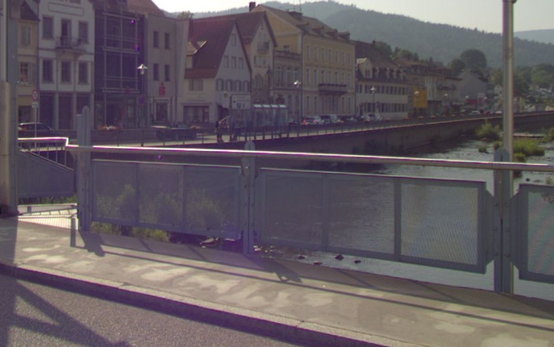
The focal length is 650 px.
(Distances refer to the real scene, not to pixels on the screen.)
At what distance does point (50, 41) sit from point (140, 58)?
13871 mm

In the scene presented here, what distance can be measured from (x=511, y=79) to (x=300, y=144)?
49.3 meters

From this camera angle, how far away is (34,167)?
31.2ft

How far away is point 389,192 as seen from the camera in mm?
6011

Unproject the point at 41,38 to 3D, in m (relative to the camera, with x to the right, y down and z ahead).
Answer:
(-18.62, -10.32, 49.31)

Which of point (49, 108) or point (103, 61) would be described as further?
point (103, 61)

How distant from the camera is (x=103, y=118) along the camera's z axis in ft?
188

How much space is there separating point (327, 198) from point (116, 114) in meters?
57.3

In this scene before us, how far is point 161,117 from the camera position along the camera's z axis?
256 ft

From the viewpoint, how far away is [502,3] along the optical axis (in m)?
5.39

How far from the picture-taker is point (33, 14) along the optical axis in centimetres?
4854

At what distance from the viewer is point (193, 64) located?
249ft

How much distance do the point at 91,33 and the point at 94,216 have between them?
33764mm

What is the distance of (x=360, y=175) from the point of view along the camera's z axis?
20.1 ft

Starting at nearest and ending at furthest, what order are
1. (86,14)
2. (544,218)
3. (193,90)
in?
(544,218)
(86,14)
(193,90)

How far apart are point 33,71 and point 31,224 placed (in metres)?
27.3

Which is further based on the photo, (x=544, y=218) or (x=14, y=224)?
(x=14, y=224)

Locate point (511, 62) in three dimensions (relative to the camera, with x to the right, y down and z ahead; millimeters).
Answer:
(1783, -851, 5513)

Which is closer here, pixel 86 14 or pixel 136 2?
pixel 86 14

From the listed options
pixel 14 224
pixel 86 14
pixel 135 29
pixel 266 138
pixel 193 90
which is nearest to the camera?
pixel 14 224

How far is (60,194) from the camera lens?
9.70 metres

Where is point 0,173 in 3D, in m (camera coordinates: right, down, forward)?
(-3.70, 0.03, 8.36)

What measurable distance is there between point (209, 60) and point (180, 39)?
31.9 ft
